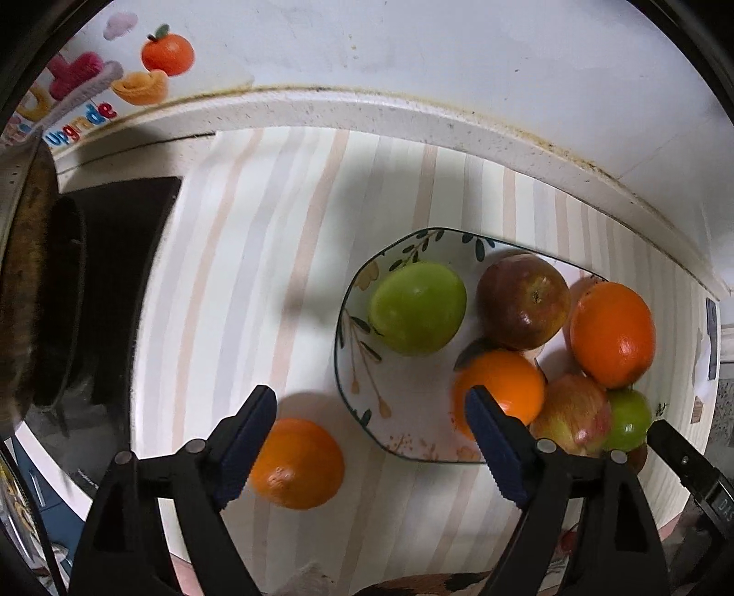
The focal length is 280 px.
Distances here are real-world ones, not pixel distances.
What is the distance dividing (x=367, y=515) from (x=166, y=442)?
0.186 meters

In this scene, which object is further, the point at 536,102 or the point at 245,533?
the point at 245,533

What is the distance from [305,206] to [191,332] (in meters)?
0.138

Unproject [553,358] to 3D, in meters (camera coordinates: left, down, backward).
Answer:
(-0.154, 0.040, -0.195)

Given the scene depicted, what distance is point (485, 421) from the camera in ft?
0.294

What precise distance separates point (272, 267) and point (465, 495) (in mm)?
241

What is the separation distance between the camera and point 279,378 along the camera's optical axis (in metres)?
0.194

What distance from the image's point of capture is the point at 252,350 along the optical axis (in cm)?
19.6

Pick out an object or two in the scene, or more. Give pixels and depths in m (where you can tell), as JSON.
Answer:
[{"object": "dark pan", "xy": [55, 294]}, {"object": "striped tablecloth", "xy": [257, 257], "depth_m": 0.205}, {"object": "patterned white bowl", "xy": [367, 294]}, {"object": "smaller orange", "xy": [500, 385], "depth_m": 0.139}, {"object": "white wall ledge", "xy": [413, 115], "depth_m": 0.190}]

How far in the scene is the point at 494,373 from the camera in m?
0.142

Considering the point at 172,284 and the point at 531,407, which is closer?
the point at 531,407

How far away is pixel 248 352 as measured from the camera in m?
0.196

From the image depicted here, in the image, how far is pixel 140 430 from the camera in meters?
0.182

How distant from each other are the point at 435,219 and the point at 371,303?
102 millimetres

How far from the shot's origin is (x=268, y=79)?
0.170 meters

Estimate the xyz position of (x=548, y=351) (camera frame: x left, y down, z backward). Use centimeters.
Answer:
(-14.8, 3.4, -19.6)

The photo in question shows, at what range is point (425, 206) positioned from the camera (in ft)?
0.703

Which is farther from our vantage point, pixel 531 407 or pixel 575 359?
pixel 575 359
